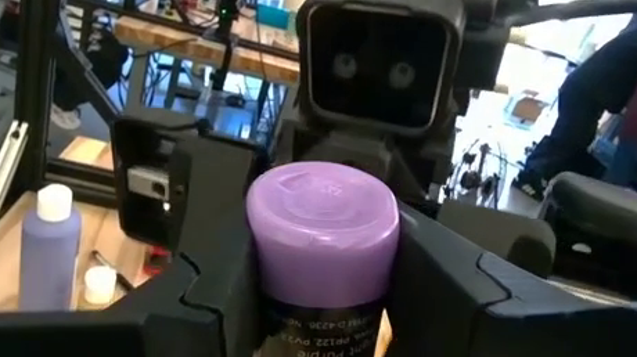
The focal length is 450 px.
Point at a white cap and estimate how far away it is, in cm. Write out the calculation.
Position in the image: (54, 195)
Opposite edges: (55, 184), (55, 222)
Apparent size = 222 − 184 = 38 px
Actual size ≈ 3.3 cm
Depth = focal length × actual size ÷ apparent size = 450 × 3.3 ÷ 38 = 39.1 cm
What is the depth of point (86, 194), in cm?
65.0
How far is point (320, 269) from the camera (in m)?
0.081
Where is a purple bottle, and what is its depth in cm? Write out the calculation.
Position in the image: (321, 208)
Opposite edges: (261, 278), (388, 278)
Apparent size = 388 − 261 = 127 px
Actual size ≈ 2.4 cm
Depth = focal length × actual size ÷ apparent size = 450 × 2.4 ÷ 127 = 8.5 cm
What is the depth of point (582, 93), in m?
3.219
